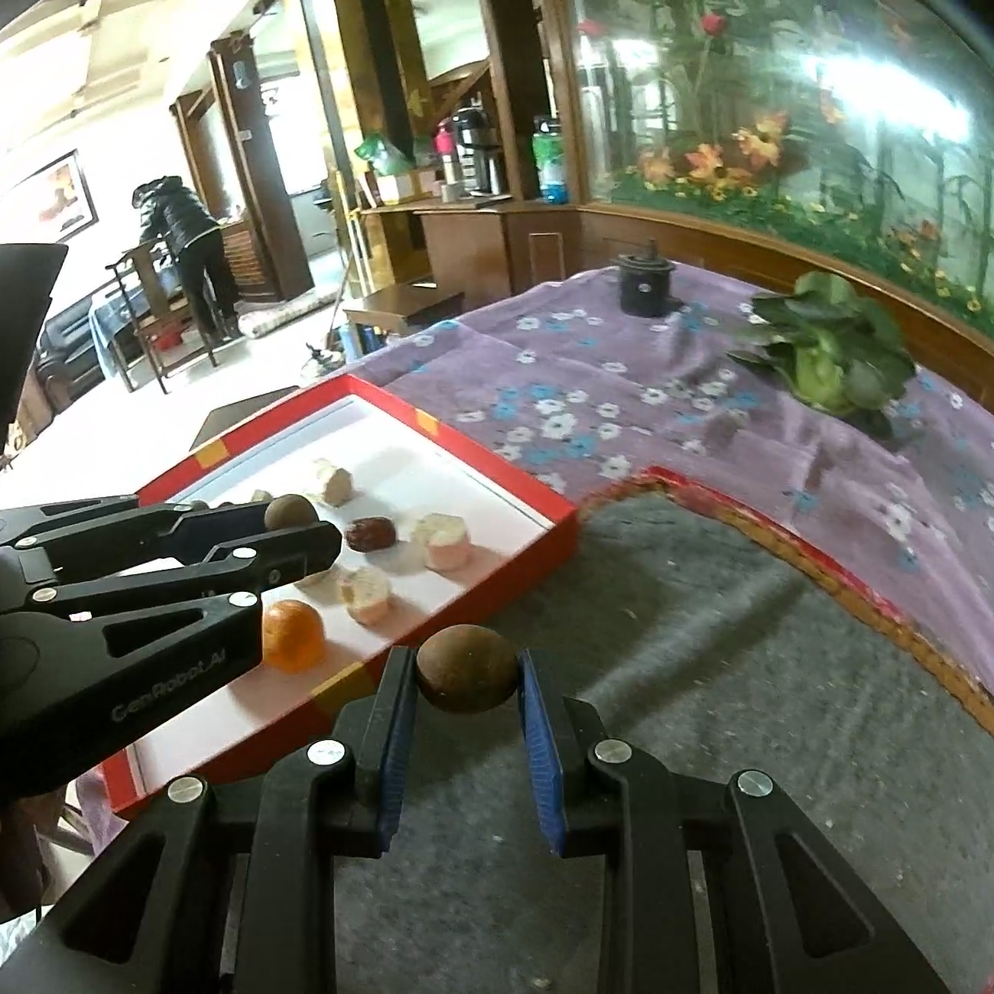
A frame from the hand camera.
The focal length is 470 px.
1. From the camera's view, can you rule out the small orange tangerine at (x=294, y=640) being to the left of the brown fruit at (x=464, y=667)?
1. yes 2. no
2
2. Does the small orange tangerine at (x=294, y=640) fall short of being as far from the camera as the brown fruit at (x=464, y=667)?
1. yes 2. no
2
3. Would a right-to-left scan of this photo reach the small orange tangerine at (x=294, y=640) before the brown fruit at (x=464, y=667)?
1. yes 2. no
2
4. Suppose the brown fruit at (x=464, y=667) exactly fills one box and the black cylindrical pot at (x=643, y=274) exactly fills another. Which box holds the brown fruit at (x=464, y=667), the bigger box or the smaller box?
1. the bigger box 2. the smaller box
2
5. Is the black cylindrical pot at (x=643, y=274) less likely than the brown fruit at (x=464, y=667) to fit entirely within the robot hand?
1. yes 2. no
1
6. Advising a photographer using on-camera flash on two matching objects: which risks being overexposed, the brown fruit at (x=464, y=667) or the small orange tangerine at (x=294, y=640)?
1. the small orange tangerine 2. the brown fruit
2
